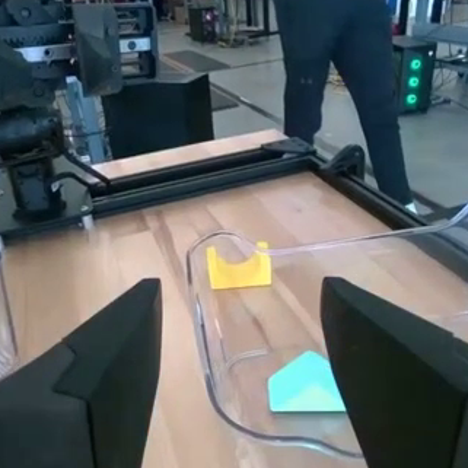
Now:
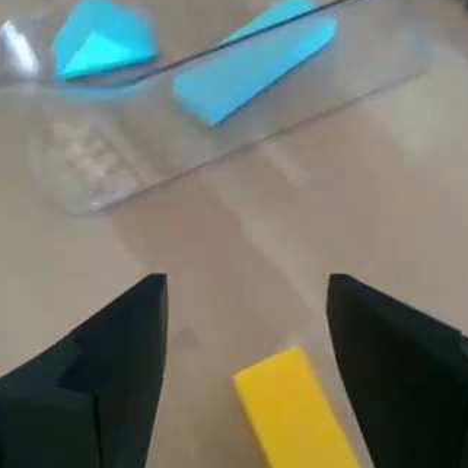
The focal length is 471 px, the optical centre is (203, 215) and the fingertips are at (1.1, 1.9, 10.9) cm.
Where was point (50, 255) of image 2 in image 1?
out of view
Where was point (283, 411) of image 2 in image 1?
out of view
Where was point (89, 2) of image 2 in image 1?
[309, 357]
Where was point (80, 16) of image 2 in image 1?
[300, 367]
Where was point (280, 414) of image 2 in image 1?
out of view
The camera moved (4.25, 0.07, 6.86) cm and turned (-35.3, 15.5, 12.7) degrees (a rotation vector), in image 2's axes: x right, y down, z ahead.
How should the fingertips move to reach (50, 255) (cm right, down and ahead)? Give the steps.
Match in image 1: out of view, so can't triangulate
Depth ≈ 22.1 cm
Right of the camera = (x - centre x) · depth / focal length = (50 - 203) · 22.1 / 471 = -7.2 cm
Down from the camera = (y - centre y) · depth / focal length = (255 - 215) · 22.1 / 471 = 1.9 cm
Offset = (right, down, depth) - fingertips = (-7.2, 1.9, 22.1) - (1.1, 1.9, 10.9) = (-8.3, 0.0, 11.2) cm
Between the fingers? no
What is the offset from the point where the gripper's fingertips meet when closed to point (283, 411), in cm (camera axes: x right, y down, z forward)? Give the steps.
Match in image 1: out of view, so can't triangulate
Depth ≈ 17.8 cm
Right of the camera = (x - centre x) · depth / focal length = (283 - 203) · 17.8 / 471 = 3.0 cm
Down from the camera = (y - centre y) · depth / focal length = (411 - 215) · 17.8 / 471 = 7.4 cm
Offset = (right, down, depth) - fingertips = (3.0, 7.4, 17.8) - (1.1, 1.9, 10.9) = (1.9, 5.5, 6.9) cm
Between the fingers? no
